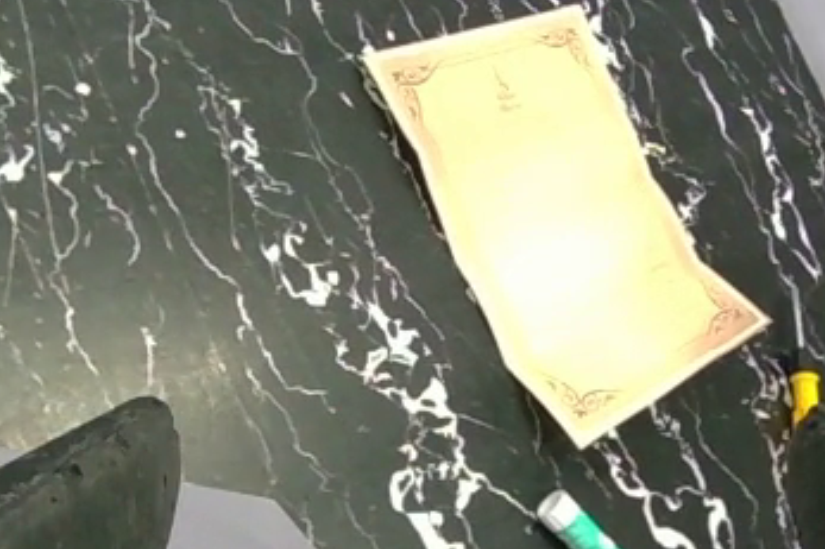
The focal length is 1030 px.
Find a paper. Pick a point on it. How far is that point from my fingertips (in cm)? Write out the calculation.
Where the fingertips would meet: at (478, 410), depth ≈ 14.9 cm
Paper: at (614, 314), depth ≈ 63.7 cm
Forward = object depth - fingertip depth = 63.7 - 14.9 = 48.8 cm
Right of the fingertips ≈ 7.6 cm
Down from the fingertips ≈ -0.1 cm
Straight-line distance = √(forward² + right² + down²) = √(48.8² + 7.6² + (-0.1)²) = 49.4 cm
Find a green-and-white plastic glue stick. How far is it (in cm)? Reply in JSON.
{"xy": [559, 514], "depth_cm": 54.9}
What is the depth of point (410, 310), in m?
0.554
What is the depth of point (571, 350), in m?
0.606
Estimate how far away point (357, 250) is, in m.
0.547
